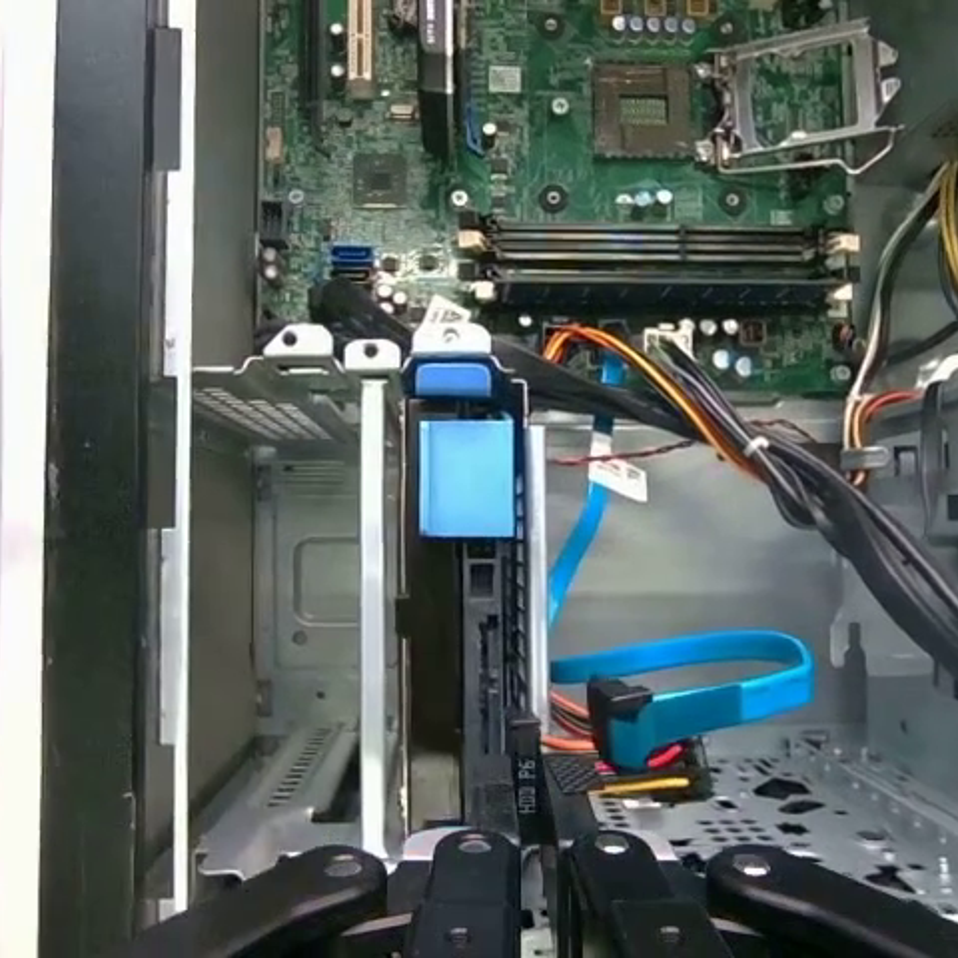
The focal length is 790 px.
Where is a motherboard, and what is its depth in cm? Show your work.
Pixel: (497, 158)
Opposite edges: (262, 197), (847, 197)
Apparent size = 847 - 262 = 585 px
Physical size ≈ 24.2 cm
Depth = focal length · physical size / apparent size = 790 · 24.2 / 585 = 32.7 cm
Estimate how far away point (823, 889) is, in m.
0.107
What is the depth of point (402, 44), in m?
0.327
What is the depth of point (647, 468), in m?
0.340
